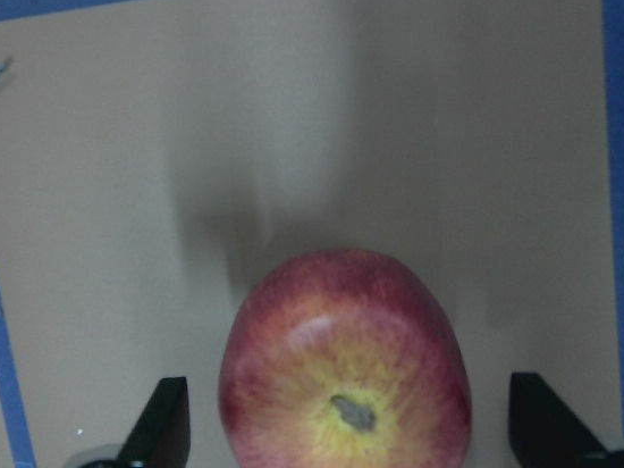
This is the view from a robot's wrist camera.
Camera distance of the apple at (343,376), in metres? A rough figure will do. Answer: 0.13 metres
